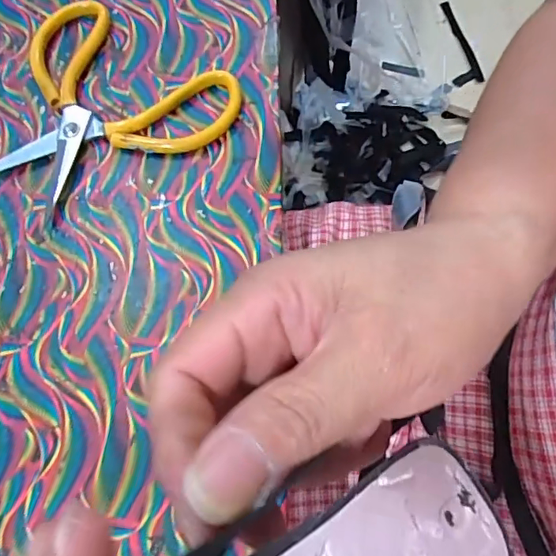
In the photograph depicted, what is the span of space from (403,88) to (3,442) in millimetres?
1149

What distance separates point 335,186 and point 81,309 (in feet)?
2.813

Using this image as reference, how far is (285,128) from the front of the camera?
3.821 ft

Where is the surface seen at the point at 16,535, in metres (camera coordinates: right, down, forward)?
(-0.143, 0.141, 0.270)

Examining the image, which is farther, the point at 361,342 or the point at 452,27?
the point at 452,27

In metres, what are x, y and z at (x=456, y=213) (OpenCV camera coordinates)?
(0.063, -0.023, 0.178)

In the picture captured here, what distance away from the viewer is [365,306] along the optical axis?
0.136 m

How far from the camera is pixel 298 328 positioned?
0.143 m

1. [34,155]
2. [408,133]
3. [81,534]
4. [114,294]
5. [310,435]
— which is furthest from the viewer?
[408,133]

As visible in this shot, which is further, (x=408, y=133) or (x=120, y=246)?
(x=408, y=133)

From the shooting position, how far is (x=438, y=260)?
0.491 feet

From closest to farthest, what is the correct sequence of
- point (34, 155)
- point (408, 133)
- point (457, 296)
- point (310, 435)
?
point (310, 435) → point (457, 296) → point (34, 155) → point (408, 133)

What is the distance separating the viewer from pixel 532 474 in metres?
0.268

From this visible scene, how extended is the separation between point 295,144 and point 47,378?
0.954m

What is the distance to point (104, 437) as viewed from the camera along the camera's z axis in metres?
0.287

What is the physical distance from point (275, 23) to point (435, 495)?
358mm

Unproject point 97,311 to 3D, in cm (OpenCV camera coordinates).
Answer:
(-11.4, 2.1, 31.3)

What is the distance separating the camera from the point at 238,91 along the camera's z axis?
0.363 metres

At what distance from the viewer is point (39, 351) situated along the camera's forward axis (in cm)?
30.6

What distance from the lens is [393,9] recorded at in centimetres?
130.3

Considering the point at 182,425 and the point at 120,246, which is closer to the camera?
the point at 182,425

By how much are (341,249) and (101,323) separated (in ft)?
0.683

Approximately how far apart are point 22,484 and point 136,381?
83 millimetres
